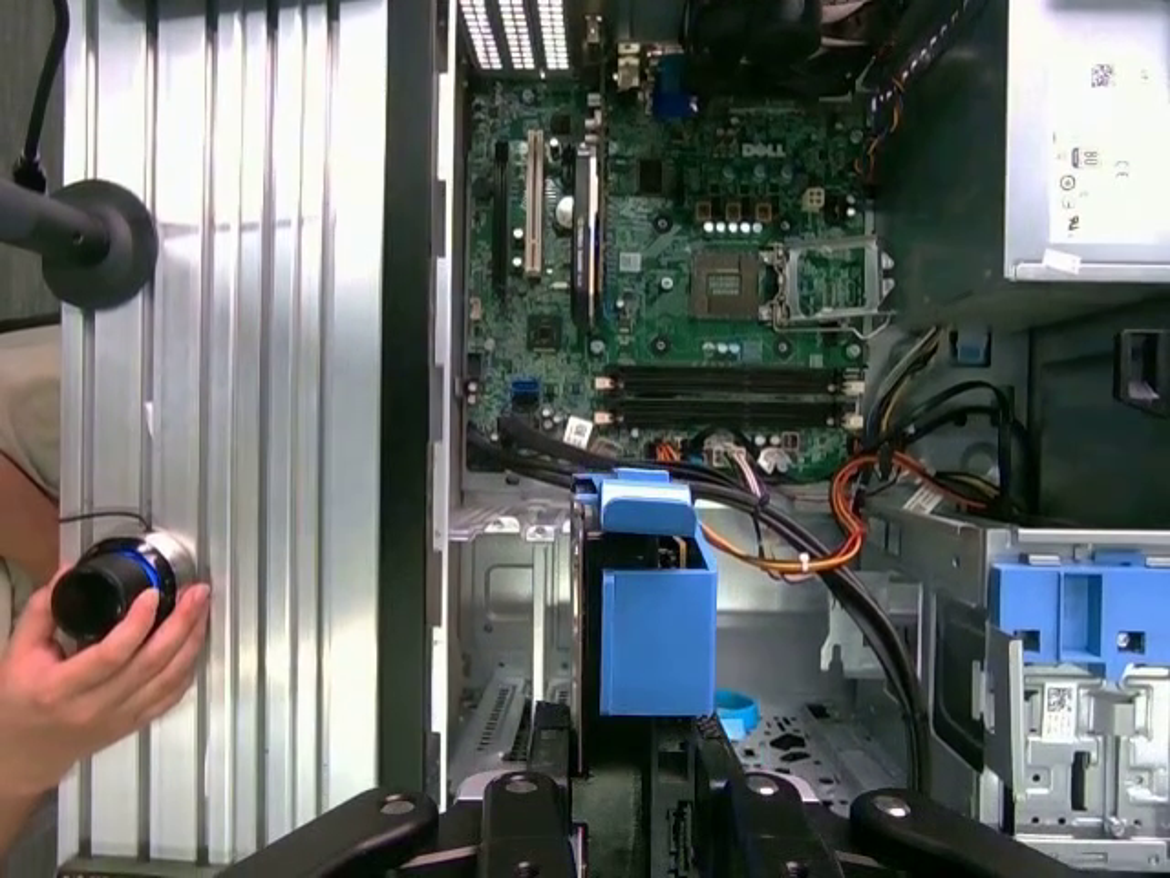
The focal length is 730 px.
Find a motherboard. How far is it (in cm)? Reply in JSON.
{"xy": [695, 275], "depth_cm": 44.1}
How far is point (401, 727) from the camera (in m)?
0.29
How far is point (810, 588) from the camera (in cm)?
46.0
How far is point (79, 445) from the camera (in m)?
0.47
